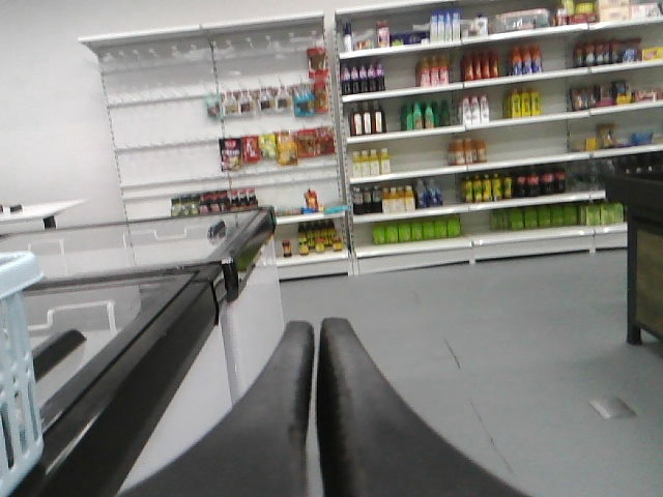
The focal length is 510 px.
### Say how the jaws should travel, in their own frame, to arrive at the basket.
left: 20.7 centimetres, down: 20.4 centimetres, forward: 18.5 centimetres

